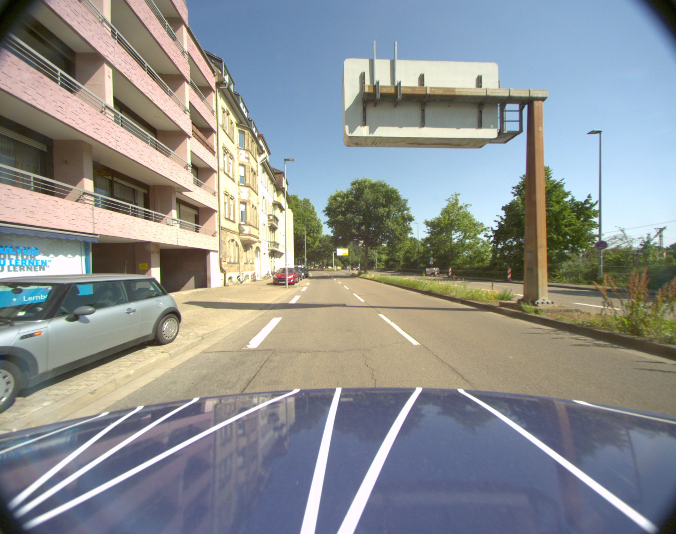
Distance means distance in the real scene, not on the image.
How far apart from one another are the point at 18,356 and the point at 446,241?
47.7 meters

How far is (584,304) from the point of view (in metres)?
9.10

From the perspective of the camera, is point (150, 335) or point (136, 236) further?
point (136, 236)

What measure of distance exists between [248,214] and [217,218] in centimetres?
458

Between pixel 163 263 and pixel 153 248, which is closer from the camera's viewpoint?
pixel 153 248

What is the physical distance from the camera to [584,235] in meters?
18.8

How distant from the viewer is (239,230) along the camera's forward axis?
20.7m

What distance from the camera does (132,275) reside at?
12.0 m

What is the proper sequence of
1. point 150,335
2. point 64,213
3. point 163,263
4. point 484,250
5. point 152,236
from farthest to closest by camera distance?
point 484,250 → point 163,263 → point 152,236 → point 64,213 → point 150,335

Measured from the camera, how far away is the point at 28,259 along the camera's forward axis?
6.37 m

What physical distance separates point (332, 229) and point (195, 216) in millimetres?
21352

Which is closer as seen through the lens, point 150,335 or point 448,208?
point 150,335

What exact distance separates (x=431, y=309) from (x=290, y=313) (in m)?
5.20

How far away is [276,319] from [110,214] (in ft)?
28.2

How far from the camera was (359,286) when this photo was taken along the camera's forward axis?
18.2 meters

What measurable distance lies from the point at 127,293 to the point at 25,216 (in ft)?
17.0

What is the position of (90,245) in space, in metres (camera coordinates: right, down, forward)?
(-8.03, -0.78, 7.65)

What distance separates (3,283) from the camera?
5909mm

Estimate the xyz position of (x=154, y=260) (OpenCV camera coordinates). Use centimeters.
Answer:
(-940, -46, 1205)

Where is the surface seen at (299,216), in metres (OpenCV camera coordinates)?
(-10.88, -14.55, 65.05)

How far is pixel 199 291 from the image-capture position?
1590 cm

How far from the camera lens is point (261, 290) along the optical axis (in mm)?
16725

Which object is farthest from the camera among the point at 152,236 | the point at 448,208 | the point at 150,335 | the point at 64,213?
the point at 448,208
